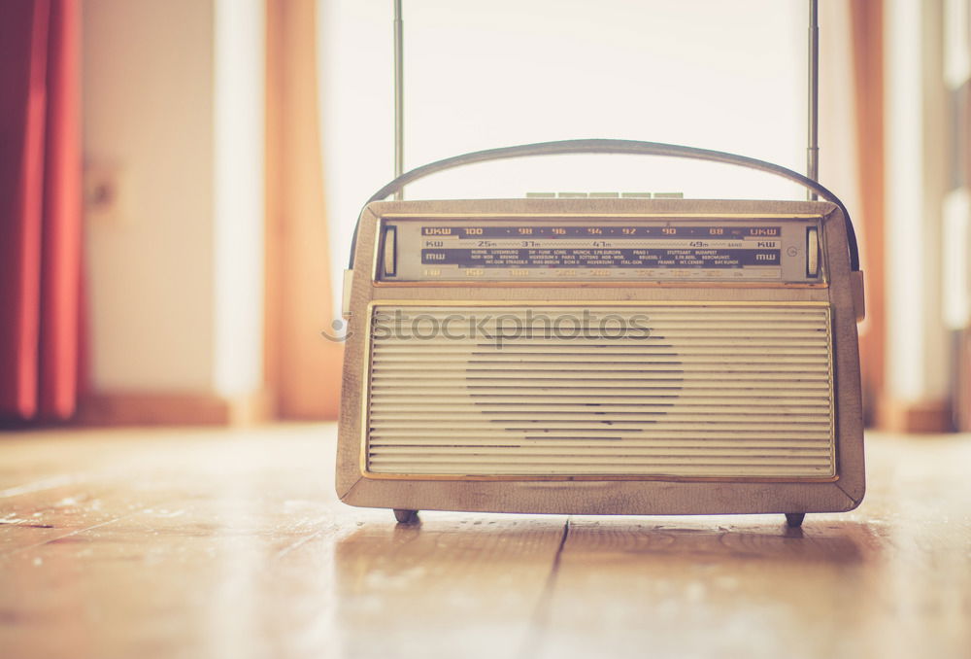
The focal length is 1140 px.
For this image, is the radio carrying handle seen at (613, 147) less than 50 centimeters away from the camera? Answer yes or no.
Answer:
No
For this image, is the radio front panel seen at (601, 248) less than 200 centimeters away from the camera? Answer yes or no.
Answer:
Yes
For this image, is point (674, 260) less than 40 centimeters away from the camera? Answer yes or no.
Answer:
No
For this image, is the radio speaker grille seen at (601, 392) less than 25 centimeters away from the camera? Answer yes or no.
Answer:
No
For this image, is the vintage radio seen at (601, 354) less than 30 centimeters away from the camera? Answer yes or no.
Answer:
No
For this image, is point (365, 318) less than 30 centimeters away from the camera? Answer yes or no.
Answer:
No
